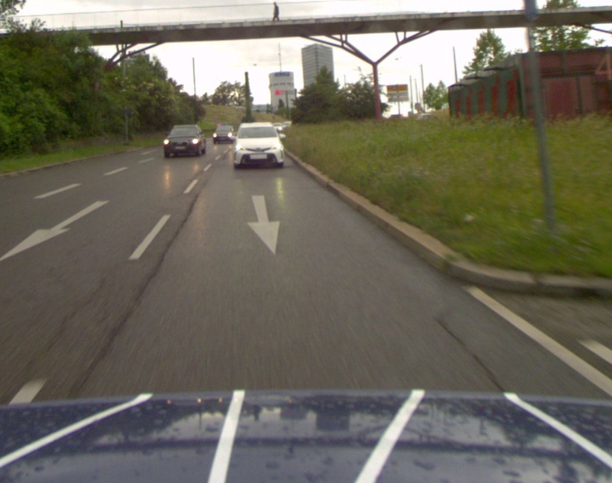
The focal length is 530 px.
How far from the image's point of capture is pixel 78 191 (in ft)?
43.8

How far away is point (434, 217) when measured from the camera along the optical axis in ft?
25.9

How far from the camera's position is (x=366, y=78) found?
2022 inches

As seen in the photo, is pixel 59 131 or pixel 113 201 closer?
pixel 113 201

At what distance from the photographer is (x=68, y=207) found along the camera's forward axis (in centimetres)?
1071

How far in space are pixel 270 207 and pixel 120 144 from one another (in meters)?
30.2

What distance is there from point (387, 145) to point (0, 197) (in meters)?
11.1

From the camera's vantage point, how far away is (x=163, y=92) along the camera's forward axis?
45641 mm

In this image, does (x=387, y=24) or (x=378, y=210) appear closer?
(x=378, y=210)

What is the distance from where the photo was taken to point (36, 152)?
25152 mm

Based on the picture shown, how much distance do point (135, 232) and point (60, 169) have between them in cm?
1474

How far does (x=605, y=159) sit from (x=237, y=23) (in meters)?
26.2

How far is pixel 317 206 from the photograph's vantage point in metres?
10.4

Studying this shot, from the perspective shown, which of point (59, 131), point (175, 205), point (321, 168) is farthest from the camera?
point (59, 131)

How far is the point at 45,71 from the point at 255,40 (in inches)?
669

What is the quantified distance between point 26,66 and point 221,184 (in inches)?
712

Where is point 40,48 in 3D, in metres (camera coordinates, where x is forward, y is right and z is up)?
(26.92, -15.04, 10.67)

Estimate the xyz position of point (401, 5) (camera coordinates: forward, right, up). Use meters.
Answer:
(33.93, 6.41, 15.63)

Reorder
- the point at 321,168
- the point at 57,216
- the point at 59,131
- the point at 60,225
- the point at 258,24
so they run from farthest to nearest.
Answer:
the point at 258,24 > the point at 59,131 > the point at 321,168 > the point at 57,216 > the point at 60,225

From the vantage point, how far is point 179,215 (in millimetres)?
9762

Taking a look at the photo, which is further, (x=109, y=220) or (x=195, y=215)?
(x=195, y=215)

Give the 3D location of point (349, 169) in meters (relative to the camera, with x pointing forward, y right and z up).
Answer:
(13.00, 1.01, 1.77)

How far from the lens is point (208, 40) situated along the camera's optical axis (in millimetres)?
37036
